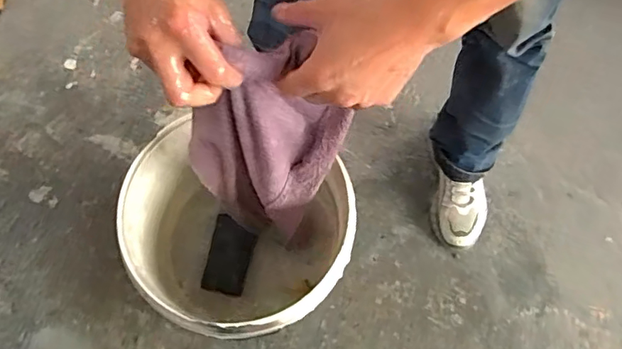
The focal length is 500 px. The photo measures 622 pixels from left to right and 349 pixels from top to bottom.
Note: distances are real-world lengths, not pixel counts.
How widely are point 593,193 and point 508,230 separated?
0.198m

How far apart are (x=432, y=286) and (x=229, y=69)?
0.727 meters

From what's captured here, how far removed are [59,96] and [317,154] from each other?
0.776 meters

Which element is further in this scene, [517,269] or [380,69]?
[517,269]

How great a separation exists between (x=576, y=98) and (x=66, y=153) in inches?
44.12

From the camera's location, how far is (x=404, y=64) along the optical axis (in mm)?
371

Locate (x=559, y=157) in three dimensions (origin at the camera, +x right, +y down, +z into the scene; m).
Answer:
(0.540, -0.038, 1.094)

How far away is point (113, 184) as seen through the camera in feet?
3.344

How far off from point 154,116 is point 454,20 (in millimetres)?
858

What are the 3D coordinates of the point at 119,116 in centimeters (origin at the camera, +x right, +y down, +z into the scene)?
(-40.7, -12.3, 107.1)

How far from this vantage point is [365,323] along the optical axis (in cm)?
94.8

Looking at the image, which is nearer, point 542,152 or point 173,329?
point 173,329

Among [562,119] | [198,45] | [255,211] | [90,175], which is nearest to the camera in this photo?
[198,45]

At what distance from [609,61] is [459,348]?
2.460 ft

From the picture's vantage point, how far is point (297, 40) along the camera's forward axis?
0.417 m

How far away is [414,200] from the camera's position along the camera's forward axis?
1.040 meters

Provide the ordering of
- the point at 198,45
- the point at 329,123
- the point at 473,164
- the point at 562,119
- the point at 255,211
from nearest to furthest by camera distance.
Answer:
1. the point at 198,45
2. the point at 329,123
3. the point at 255,211
4. the point at 473,164
5. the point at 562,119

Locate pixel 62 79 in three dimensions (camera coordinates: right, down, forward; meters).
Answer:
(-0.549, -0.209, 1.111)

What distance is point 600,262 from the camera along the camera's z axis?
100.7 centimetres

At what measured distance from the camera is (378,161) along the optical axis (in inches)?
42.58

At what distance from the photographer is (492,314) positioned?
0.955 metres

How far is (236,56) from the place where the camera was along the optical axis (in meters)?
0.388

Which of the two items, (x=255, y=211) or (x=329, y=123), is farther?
(x=255, y=211)
